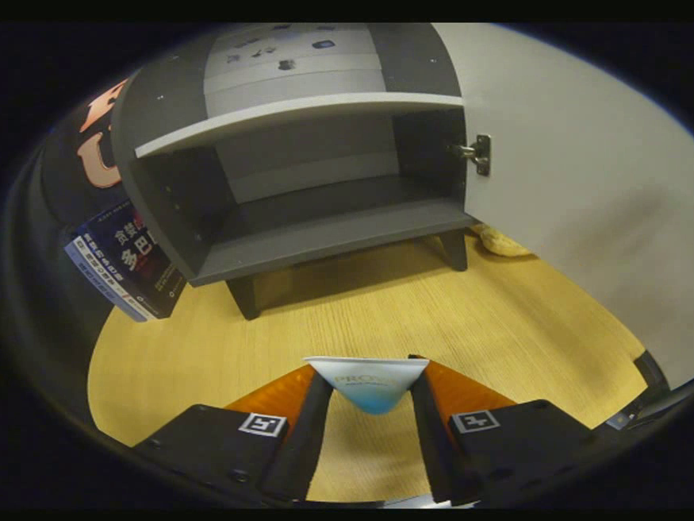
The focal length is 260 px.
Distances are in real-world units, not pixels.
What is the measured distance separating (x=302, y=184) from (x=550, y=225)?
522mm

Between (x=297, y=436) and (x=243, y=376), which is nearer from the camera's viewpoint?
(x=297, y=436)

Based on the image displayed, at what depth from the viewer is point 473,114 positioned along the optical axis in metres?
0.270

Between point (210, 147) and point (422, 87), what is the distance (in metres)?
0.426

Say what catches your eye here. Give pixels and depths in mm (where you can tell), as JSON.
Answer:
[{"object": "yellow wooden table", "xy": [411, 306]}, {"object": "grey cabinet", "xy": [300, 218]}, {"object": "metal hinge", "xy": [478, 153], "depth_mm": 296}]

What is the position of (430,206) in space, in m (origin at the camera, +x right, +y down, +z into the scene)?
(0.140, -0.107, 0.420)

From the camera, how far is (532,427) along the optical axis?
5.0cm

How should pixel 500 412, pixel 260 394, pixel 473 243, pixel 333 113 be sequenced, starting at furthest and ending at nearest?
1. pixel 473 243
2. pixel 333 113
3. pixel 260 394
4. pixel 500 412

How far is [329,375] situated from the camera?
126 mm

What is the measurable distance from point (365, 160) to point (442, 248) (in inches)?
12.14

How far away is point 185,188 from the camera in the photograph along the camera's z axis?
0.330 m

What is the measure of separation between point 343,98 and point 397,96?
6.7cm

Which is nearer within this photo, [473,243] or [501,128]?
[501,128]

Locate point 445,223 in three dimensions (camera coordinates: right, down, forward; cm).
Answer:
(14.8, -6.6, 37.2)

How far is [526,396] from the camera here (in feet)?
0.696

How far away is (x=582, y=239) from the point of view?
186 millimetres

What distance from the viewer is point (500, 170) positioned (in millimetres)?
273

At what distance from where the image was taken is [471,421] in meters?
0.063
